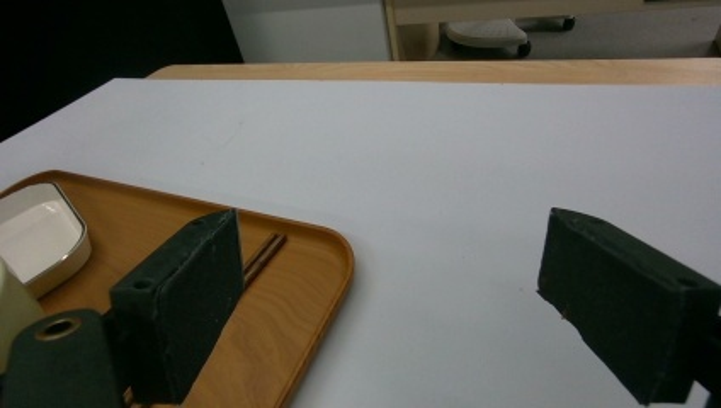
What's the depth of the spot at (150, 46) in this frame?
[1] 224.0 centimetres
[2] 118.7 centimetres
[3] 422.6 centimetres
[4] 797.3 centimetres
[2]
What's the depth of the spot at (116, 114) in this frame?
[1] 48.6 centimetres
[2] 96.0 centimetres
[1]
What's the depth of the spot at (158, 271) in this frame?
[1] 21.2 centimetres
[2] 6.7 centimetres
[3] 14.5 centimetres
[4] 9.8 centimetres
[2]
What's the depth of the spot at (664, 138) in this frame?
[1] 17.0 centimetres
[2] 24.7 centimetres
[2]
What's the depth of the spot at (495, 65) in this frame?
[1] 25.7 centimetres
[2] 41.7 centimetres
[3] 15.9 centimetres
[2]
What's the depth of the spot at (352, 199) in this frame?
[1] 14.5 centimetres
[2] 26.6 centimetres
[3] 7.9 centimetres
[2]
